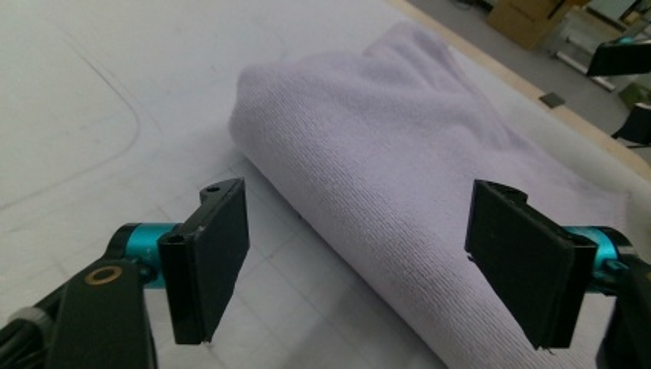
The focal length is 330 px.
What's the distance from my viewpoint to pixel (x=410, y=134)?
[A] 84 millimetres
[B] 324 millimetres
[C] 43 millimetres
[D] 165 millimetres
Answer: D
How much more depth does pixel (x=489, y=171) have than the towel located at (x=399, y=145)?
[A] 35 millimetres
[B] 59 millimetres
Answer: A
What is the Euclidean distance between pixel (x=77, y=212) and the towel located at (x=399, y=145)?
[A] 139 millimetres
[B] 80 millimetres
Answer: A
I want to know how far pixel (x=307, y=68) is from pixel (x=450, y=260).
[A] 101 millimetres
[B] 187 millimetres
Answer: A
